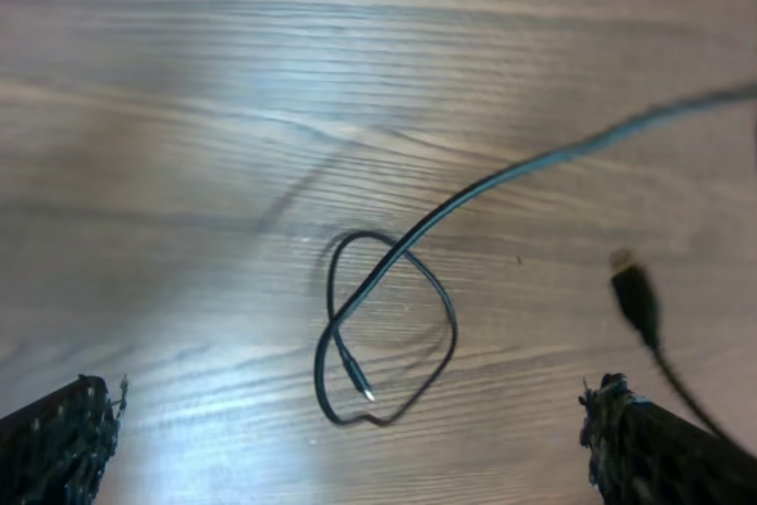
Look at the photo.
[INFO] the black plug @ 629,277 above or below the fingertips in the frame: above
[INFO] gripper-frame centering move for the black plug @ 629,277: 24.2 cm to the right and 16.0 cm down
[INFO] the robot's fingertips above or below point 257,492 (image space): above
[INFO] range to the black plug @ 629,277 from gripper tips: 42.3 cm
